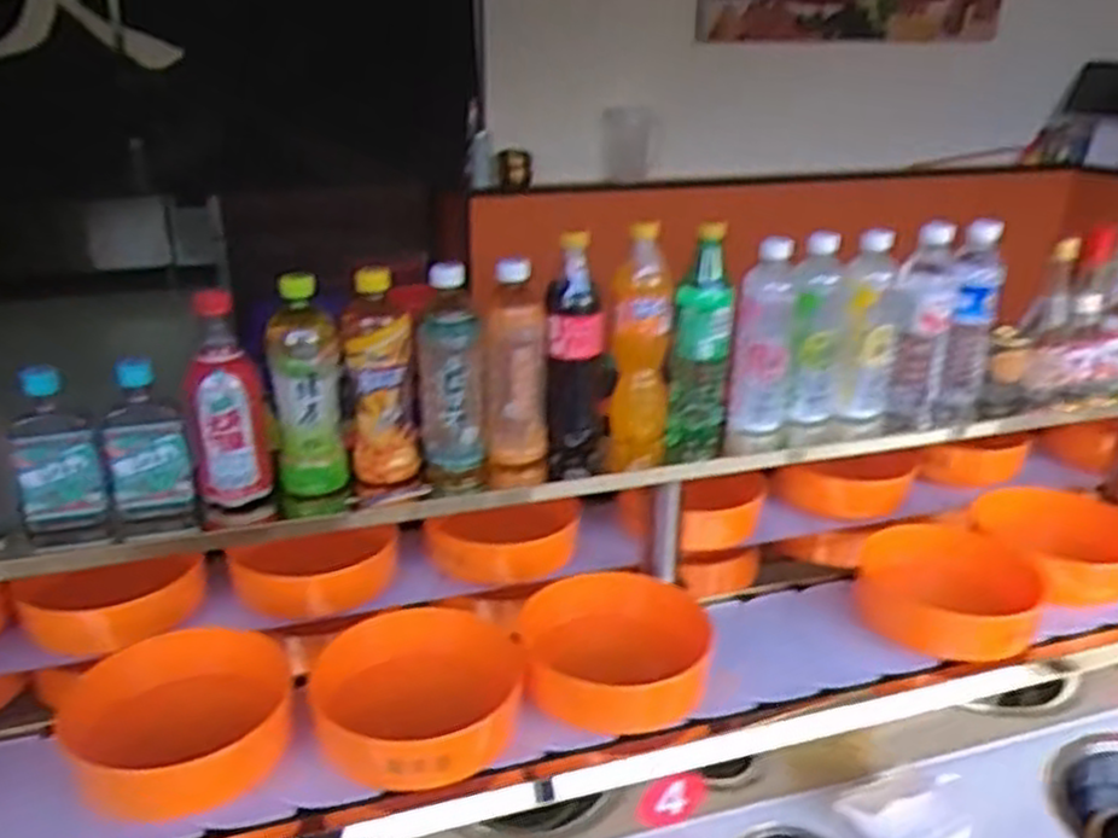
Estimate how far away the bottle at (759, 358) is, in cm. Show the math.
Edge pixels: (774, 235), (753, 452)
True span ~ 25.0 cm
Apparent span = sqrt((774 - 753)**2 + (452 - 235)**2) = 218 px
Focal length ~ 920 px
Distance = focal length * true span / apparent span = 920 * 25.0 / 218 = 105.5 cm
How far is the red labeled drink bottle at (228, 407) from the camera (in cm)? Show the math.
Edge pixels: (211, 287), (245, 524)
True span ~ 24.0 cm
Apparent span = sqrt((245 - 211)**2 + (524 - 287)**2) = 239 px
Distance = focal length * true span / apparent span = 920 * 24.0 / 239 = 92.4 cm
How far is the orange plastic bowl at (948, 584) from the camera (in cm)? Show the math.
Edge pixels: (855, 592), (1044, 592)
True span ~ 22.3 cm
Apparent span = 1044 - 855 = 189 px
Distance = focal length * true span / apparent span = 920 * 22.3 / 189 = 108.6 cm
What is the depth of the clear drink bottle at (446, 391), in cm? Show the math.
Edge pixels: (444, 261), (452, 493)
True span ~ 24.3 cm
Apparent span = sqrt((452 - 444)**2 + (493 - 261)**2) = 232 px
Distance = focal length * true span / apparent span = 920 * 24.3 / 232 = 96.4 cm
